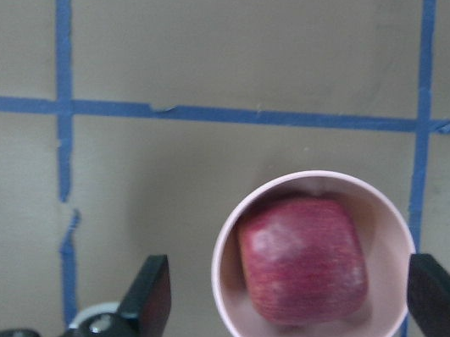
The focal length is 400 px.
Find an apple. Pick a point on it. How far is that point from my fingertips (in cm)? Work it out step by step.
Where the fingertips would meet: at (287, 273), depth ≈ 15.9 cm
Apple: at (301, 254), depth ≈ 21.5 cm
Ahead = object depth − fingertip depth = 21.5 − 15.9 = 5.6 cm
Right of the fingertips ≈ 1.2 cm
Down from the fingertips ≈ 0.3 cm
Total distance = √(ahead² + right² + down²) = √(5.6² + 1.2² + 0.3²) = 5.7 cm
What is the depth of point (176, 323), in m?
0.279
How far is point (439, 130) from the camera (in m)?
0.287
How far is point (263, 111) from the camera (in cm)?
27.1
